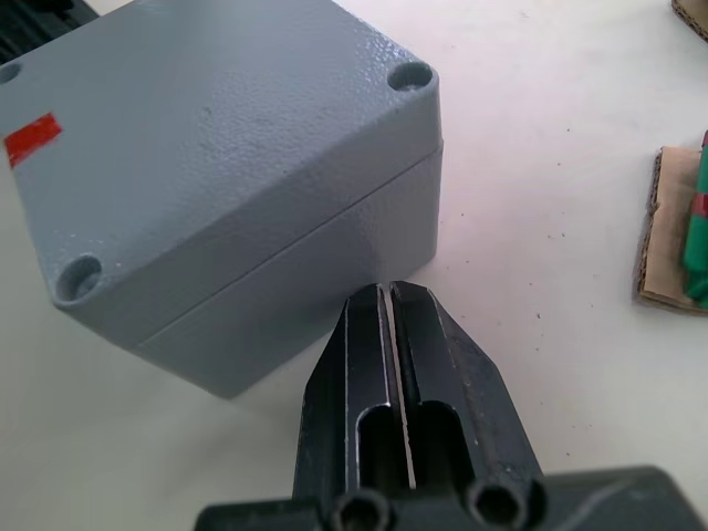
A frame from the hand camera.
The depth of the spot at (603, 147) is 0.127m.
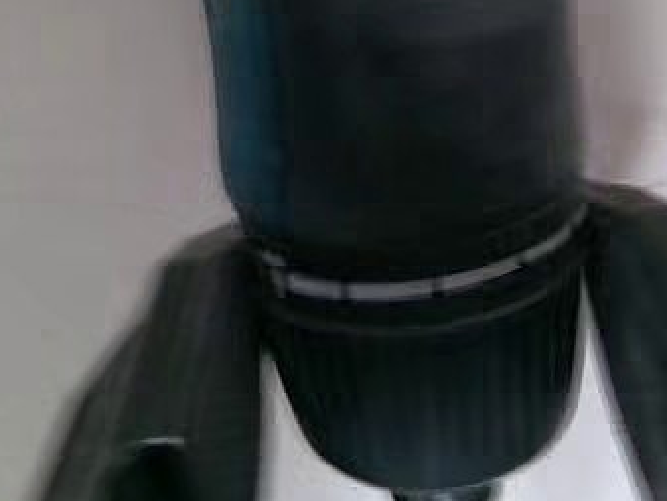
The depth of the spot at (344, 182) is 0.073m.
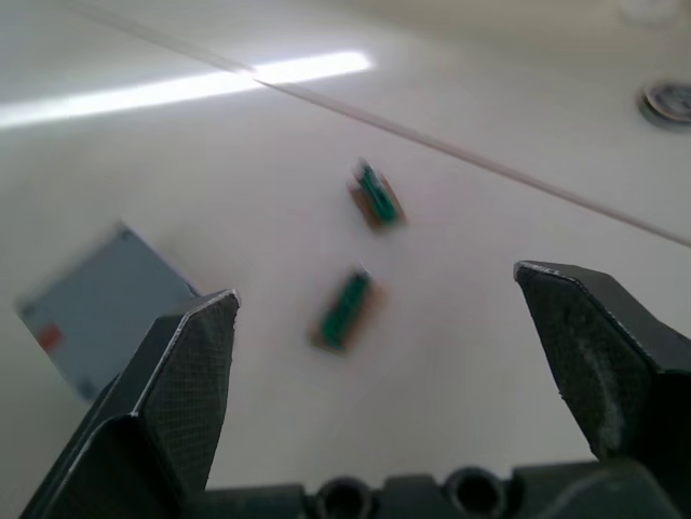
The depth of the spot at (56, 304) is 0.205m.
